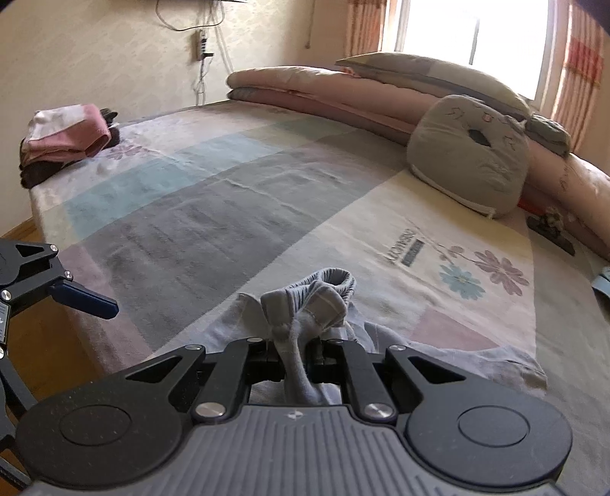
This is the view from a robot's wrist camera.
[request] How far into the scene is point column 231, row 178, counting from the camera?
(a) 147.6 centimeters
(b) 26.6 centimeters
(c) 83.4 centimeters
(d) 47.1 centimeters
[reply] (d) 47.1 centimeters
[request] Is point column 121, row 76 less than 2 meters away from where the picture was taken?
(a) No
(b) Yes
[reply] (b) Yes
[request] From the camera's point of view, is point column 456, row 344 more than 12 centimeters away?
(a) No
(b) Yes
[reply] (b) Yes
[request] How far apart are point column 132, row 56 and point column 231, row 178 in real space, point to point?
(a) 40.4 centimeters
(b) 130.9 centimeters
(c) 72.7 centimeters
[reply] (b) 130.9 centimeters
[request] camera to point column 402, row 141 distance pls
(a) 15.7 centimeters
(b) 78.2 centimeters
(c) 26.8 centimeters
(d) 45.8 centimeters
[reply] (b) 78.2 centimeters
